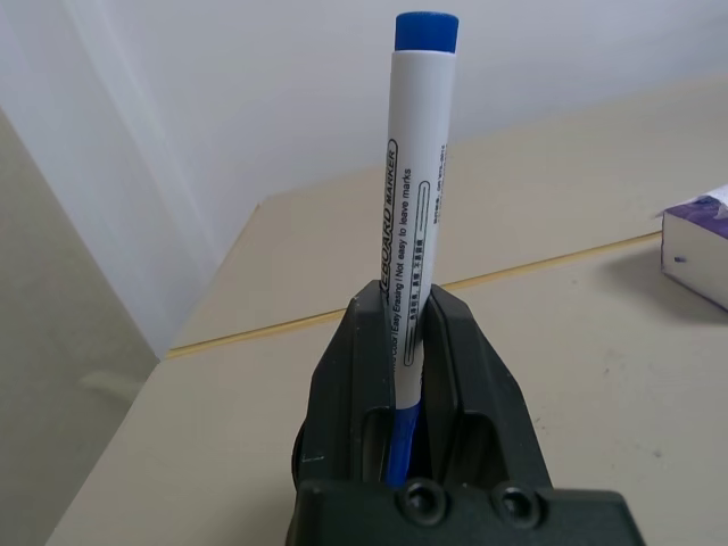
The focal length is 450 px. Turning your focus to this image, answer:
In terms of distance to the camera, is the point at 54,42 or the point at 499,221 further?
the point at 54,42

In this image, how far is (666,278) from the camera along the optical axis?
1.239 ft

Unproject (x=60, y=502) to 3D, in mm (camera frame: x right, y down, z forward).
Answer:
(-563, 421, 828)

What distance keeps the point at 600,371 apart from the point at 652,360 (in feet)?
0.117

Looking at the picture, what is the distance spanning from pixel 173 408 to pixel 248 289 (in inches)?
8.32

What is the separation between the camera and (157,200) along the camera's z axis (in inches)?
45.52

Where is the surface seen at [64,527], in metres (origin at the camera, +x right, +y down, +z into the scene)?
(-0.214, 0.180, 0.319)

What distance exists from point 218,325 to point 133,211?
0.765 meters

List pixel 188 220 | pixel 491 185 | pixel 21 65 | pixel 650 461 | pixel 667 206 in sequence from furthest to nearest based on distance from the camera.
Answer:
pixel 188 220 → pixel 21 65 → pixel 491 185 → pixel 667 206 → pixel 650 461

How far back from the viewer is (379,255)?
567mm

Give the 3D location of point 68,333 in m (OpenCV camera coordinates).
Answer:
(-0.623, 0.121, 0.941)

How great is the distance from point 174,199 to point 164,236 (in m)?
0.100

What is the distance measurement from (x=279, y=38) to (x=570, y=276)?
2.943 ft

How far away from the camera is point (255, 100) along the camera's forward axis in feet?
3.538

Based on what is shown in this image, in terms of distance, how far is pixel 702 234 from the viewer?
0.324 metres

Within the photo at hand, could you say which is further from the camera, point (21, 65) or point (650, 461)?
point (21, 65)

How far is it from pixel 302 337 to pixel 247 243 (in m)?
0.338

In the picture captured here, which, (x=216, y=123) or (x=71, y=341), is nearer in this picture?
(x=71, y=341)

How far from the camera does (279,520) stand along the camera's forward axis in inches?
10.89

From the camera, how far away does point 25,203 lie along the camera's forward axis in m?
0.925

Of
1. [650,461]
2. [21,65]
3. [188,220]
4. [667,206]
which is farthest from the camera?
[188,220]

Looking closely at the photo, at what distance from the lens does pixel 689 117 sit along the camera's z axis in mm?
685

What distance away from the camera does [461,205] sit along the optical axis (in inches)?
24.96
